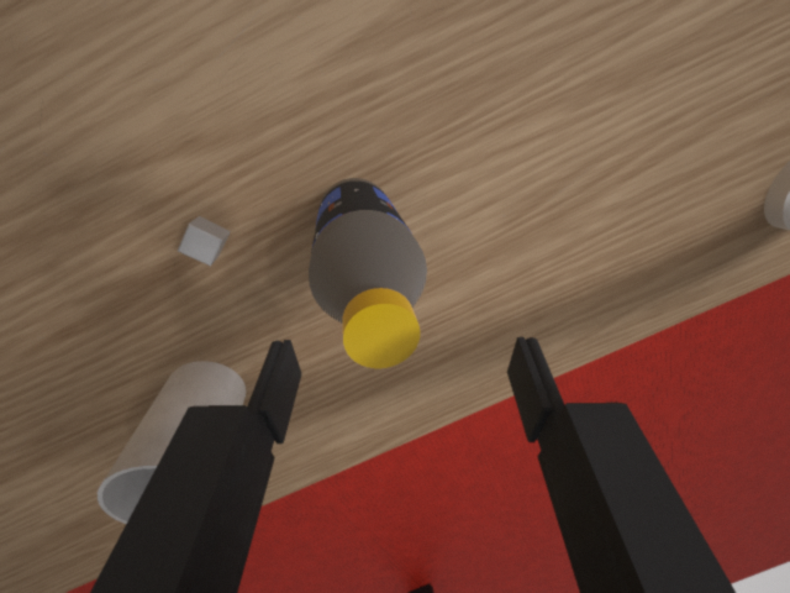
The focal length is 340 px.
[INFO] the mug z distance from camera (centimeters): 26.2
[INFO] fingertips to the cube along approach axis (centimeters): 15.2
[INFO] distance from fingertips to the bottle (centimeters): 5.3
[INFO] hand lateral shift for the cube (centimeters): left 14.9
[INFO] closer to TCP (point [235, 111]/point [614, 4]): point [235, 111]
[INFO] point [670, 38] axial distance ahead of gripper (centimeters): 26.4
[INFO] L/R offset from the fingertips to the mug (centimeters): left 18.5
